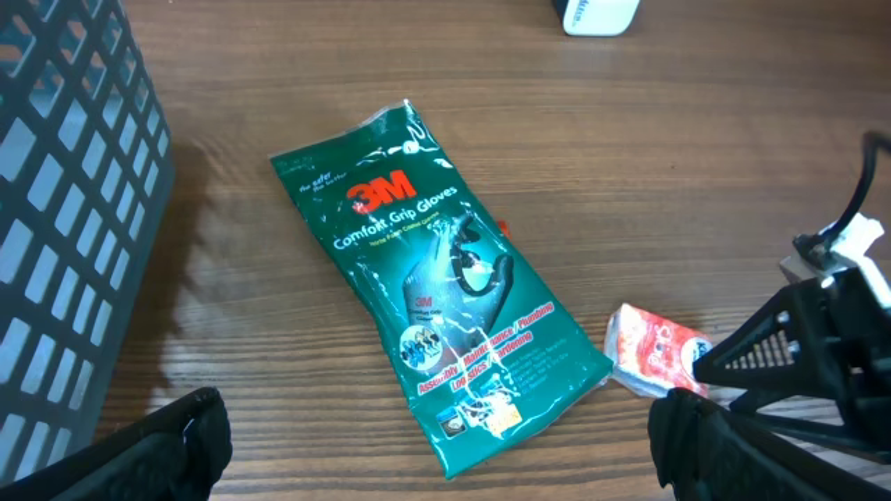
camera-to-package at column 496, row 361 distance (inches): 12
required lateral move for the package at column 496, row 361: right
